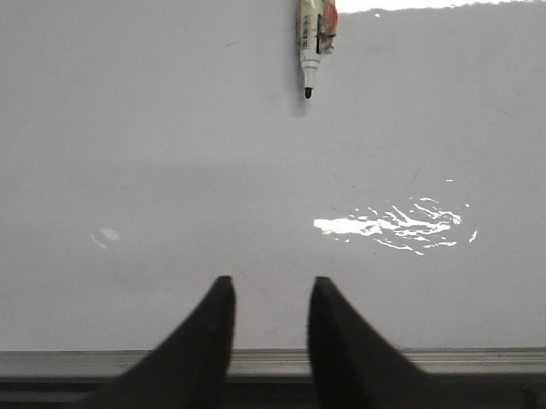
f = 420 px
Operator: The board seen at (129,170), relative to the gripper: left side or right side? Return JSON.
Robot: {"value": "left"}
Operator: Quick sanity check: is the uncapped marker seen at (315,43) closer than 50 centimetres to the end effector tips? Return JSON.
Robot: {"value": true}
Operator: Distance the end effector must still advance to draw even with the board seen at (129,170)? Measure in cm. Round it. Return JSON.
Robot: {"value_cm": 21}
